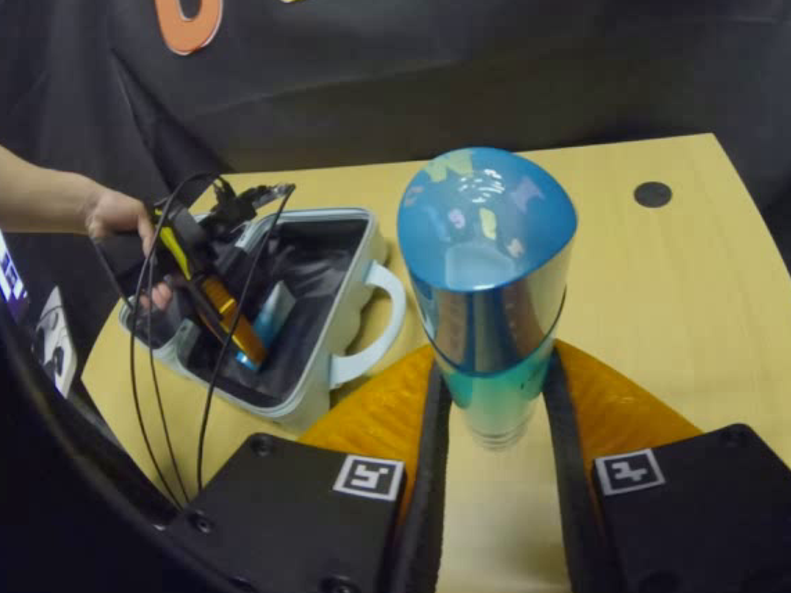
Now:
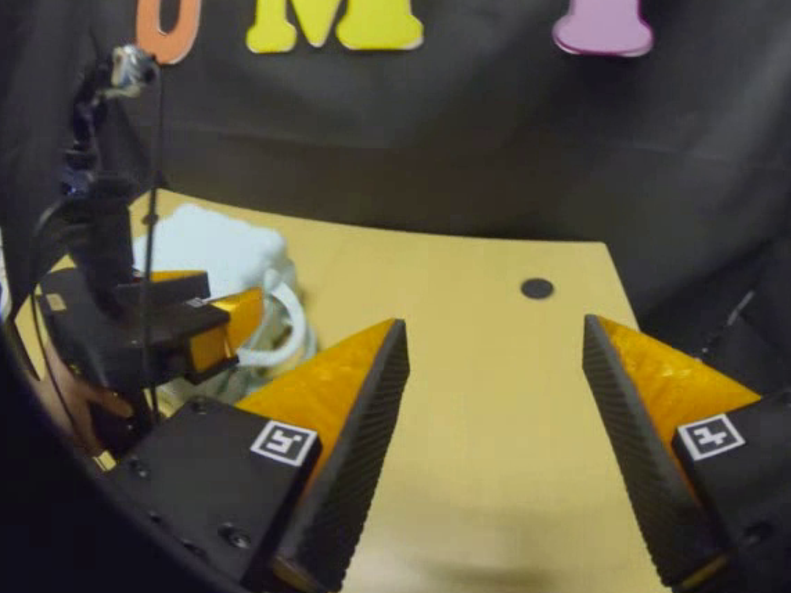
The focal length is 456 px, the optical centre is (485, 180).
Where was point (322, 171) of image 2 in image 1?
[395, 97]
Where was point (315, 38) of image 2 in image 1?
out of view
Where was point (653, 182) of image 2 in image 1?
[754, 59]
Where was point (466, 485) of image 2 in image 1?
hidden
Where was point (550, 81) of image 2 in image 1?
out of view
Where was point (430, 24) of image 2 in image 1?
out of view
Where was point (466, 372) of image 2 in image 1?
[594, 293]
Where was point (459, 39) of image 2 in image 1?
out of view
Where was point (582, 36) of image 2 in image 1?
out of view
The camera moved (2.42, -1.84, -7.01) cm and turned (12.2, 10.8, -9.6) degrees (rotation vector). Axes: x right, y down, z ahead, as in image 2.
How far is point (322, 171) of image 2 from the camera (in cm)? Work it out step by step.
Same point in image 1: (395, 97)
Lens distortion: too large to triangulate
Depth by eye: about 83.8 cm
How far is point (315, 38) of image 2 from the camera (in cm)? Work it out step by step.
Same point in image 1: out of view, so can't triangulate
Depth by eye: about 74.6 cm
